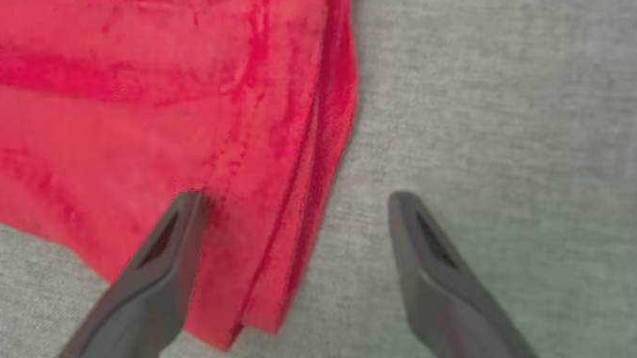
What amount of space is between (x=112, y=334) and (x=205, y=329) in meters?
0.052

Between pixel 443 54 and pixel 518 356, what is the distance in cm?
7.2

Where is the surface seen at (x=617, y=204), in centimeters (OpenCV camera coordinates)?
(6.7, 0.6, 10.6)

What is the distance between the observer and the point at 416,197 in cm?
10.3

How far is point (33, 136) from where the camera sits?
0.430 feet

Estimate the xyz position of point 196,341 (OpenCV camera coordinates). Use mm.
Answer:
(-33, 43, 121)

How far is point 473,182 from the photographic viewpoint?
111mm

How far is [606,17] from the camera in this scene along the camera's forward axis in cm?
10.9

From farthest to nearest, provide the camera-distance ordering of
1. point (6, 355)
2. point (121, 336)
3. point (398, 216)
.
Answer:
1. point (6, 355)
2. point (398, 216)
3. point (121, 336)

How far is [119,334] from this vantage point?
0.227ft

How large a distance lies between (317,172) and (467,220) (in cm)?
3.7

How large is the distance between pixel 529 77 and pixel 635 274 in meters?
0.050

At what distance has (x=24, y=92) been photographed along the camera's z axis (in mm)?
133

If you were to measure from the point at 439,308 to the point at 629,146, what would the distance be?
2.47 inches

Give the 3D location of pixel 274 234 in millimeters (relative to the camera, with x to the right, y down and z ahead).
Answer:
(-11, 14, 115)

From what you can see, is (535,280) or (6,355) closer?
(535,280)

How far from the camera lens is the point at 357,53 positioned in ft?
0.384

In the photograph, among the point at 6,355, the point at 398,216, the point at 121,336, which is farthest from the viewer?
the point at 6,355

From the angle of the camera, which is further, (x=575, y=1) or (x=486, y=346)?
(x=575, y=1)

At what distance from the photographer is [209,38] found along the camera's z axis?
4.75 inches

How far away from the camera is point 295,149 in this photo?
114mm

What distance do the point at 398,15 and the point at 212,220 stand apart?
0.230ft

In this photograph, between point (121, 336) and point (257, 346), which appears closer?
point (121, 336)
